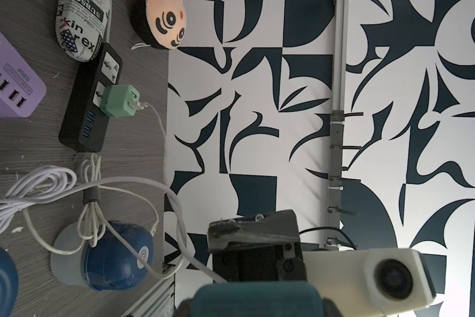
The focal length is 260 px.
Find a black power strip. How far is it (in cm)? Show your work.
Location: (84, 120)
Edges: (78, 151), (105, 42)
Size in the image = √((105 − 78)² + (151 − 42)²) = 112 px
True size ≈ 16.1 cm
Depth = focal length × true size / size in the image = 260 × 16.1 / 112 = 37.4 cm
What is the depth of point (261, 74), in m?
0.74
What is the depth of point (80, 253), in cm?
35.8
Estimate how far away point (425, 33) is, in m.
0.69
